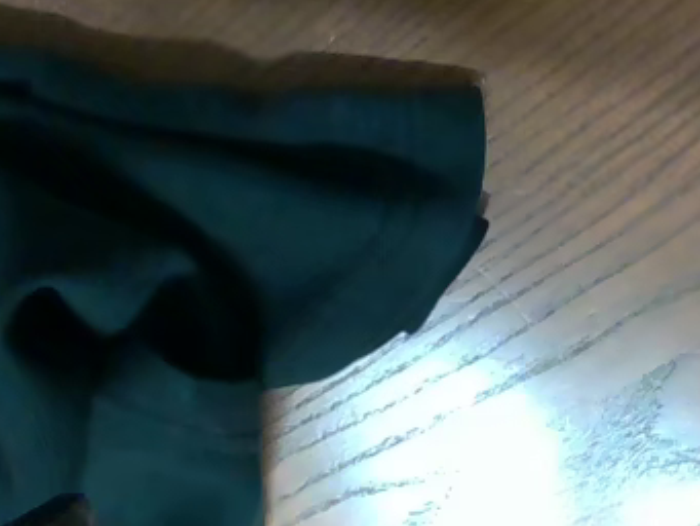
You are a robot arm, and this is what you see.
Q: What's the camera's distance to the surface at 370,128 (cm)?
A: Its depth is about 17.8 centimetres.
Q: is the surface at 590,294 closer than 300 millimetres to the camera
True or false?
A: True
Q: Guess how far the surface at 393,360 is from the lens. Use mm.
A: Roughly 194 millimetres from the viewpoint.
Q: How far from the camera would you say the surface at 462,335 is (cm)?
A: Somewhere near 18.9 centimetres.
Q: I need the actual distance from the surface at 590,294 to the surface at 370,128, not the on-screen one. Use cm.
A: Best guess: 7.5 centimetres.
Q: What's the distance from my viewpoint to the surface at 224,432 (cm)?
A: The surface at 224,432 sits about 20.2 centimetres away.
